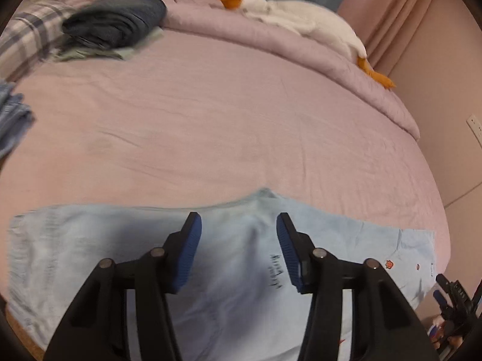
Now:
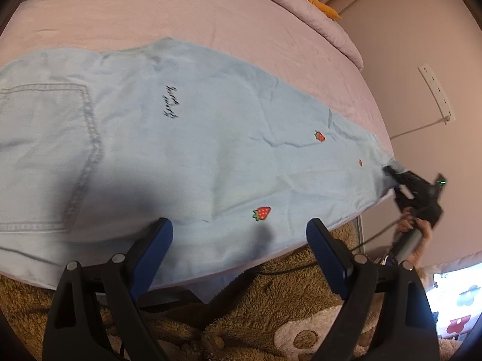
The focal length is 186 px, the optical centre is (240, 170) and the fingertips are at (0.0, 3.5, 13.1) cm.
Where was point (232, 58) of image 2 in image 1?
[330, 216]
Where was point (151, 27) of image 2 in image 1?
[243, 161]
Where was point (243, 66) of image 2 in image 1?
[338, 221]
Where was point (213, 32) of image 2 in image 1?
[303, 162]
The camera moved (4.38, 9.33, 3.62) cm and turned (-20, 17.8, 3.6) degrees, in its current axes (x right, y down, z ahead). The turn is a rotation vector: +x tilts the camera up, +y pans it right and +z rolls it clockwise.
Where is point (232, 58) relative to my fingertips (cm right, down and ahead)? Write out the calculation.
In image 1: (330, 216)
Lens distortion: too large to triangulate
Estimated depth ≈ 18.4 cm
Right of the camera ≈ -0.9 cm
Down from the camera ≈ -12.8 cm
From the fingertips = (right, down, depth) − fingertips = (-0.9, -12.8, 18.4) − (0.0, 3.5, 13.1) = (-0.9, -16.3, 5.3) cm
Would closing now pinch that exact spot? no
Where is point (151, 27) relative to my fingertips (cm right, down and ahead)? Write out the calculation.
In image 1: (243, 161)
Lens distortion: too large to triangulate
Estimated depth ≈ 15.5 cm
Right of the camera ≈ -10.7 cm
Down from the camera ≈ -17.3 cm
From the fingertips = (right, down, depth) − fingertips = (-10.7, -17.3, 15.5) − (0.0, 3.5, 13.1) = (-10.7, -20.8, 2.4) cm
Would closing now pinch that exact spot? no
